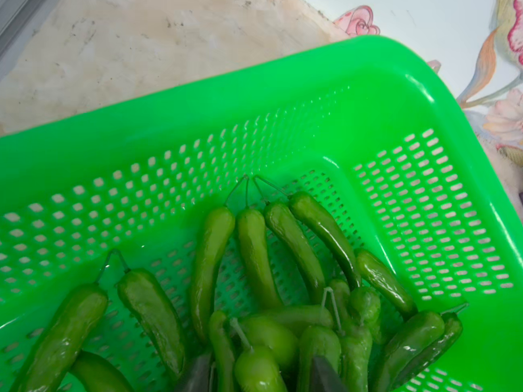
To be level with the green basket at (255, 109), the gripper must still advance 3.2 inches.
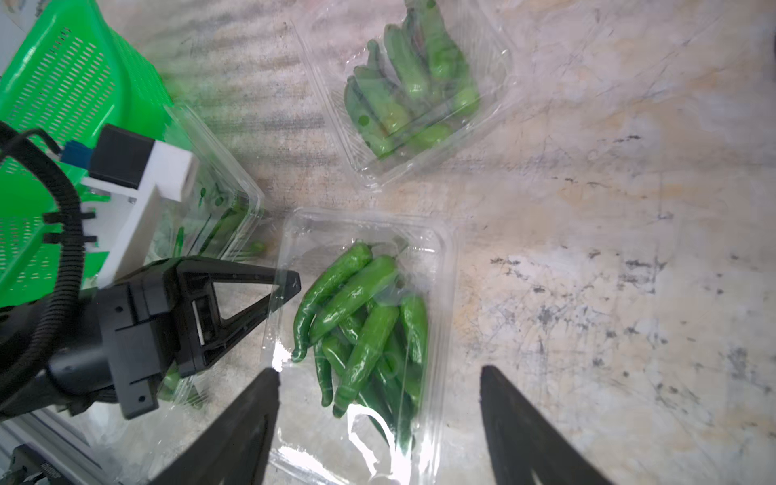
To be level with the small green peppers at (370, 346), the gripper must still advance 3.2 inches.
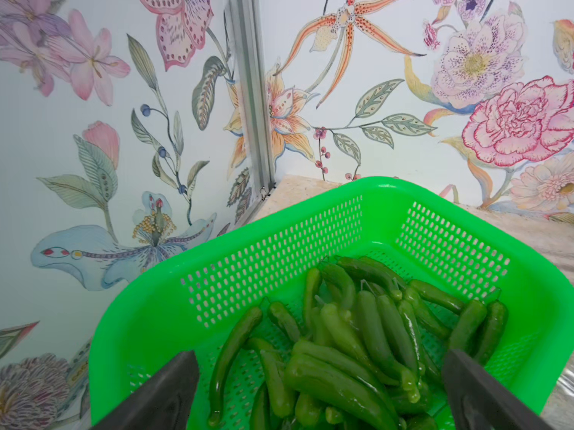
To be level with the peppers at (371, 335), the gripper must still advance 3.7 inches.
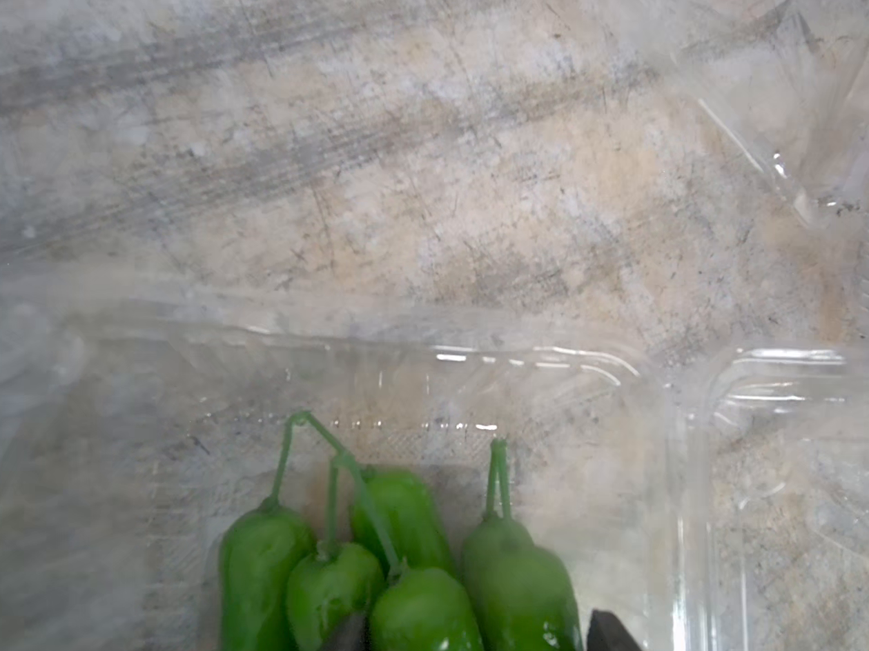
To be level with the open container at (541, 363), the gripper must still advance 2.9 inches.
